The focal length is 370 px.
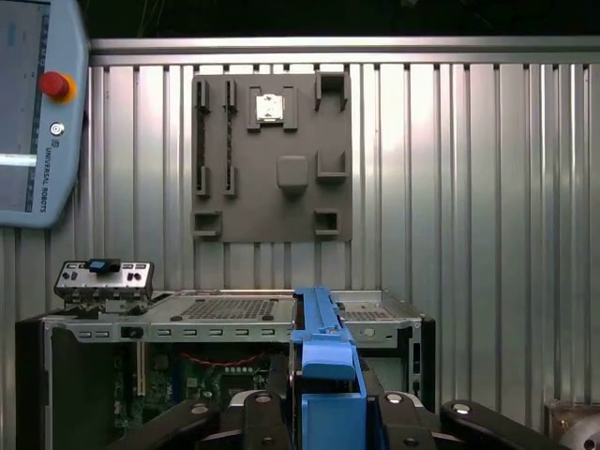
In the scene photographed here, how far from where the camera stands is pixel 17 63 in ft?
1.488

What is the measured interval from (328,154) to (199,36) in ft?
3.658

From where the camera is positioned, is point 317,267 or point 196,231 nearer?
point 196,231

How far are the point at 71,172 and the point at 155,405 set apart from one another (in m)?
0.311

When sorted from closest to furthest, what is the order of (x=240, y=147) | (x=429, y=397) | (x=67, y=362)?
(x=429, y=397), (x=67, y=362), (x=240, y=147)

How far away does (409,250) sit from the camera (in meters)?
0.490

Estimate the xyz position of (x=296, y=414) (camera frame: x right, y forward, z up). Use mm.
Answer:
(-1, 119, -60)

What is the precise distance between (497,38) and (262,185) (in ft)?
1.208

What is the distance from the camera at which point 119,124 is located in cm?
48.8

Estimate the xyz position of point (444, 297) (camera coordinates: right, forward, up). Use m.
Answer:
(0.192, 0.490, -0.090)

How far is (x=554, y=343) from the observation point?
491mm

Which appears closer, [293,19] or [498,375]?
[498,375]

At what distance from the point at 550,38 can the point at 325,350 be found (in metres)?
0.568

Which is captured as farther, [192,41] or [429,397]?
[192,41]

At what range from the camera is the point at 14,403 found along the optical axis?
0.490m

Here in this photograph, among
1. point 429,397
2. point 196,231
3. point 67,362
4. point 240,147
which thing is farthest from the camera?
point 240,147

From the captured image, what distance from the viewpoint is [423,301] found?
490 mm

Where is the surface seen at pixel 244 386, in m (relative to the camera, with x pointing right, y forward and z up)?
(-0.071, 0.467, -0.198)

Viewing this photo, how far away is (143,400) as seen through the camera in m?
0.468

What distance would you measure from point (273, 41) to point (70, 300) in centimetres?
39.1

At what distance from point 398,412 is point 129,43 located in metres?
0.549

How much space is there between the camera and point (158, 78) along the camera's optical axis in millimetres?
488

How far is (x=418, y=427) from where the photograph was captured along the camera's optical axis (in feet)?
0.312
